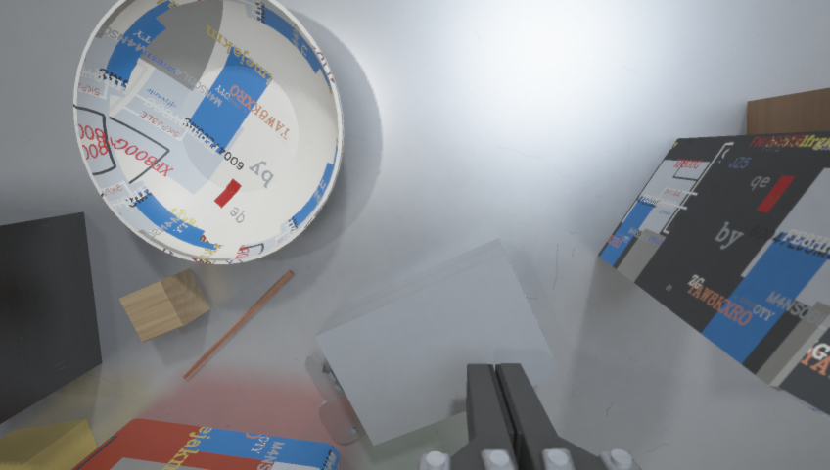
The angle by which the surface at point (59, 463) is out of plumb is 0 deg.
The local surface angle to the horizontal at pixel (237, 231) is 39 deg.
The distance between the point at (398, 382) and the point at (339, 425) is 5.8 centimeters.
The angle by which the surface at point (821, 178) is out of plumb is 0 deg.
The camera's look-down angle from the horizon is 77 deg.
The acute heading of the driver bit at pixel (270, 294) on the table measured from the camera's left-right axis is 44 deg.
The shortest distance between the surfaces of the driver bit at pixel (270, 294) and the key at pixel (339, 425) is 3.3 centimeters.
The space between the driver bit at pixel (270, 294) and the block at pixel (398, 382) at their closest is 2.5 centimeters.
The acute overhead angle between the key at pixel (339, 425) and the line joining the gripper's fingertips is 61 deg.
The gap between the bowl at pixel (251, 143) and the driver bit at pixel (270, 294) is 2.3 centimeters.
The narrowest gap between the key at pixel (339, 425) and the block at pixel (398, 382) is 0.7 centimeters.
